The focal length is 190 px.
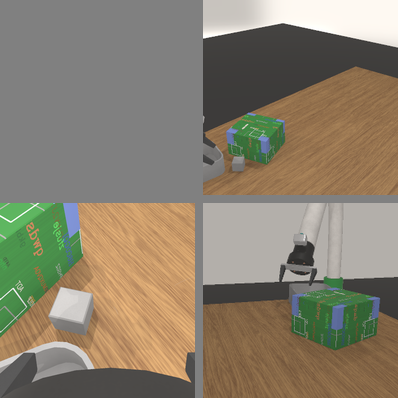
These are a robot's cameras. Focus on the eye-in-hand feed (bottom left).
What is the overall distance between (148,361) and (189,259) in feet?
0.513

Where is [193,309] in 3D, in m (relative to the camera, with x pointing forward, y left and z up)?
(0.224, -0.114, -0.011)

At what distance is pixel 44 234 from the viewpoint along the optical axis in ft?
0.603

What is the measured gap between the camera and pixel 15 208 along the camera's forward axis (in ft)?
0.552

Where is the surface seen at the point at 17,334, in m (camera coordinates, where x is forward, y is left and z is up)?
(0.212, 0.086, -0.037)

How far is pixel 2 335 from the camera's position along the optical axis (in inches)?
8.35

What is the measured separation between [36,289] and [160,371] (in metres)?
0.158

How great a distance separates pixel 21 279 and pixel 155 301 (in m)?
0.150

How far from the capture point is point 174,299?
0.757 feet

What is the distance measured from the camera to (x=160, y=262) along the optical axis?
0.260 m

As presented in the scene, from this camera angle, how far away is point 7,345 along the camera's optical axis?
0.678 ft

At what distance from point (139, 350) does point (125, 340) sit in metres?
0.017

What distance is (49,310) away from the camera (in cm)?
22.6

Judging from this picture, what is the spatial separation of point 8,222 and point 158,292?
0.175m

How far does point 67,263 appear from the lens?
0.798 ft

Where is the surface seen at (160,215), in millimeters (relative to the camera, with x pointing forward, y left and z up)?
(307, -101, 137)

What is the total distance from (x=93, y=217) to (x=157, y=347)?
0.219 metres

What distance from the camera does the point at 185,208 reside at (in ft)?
1.037
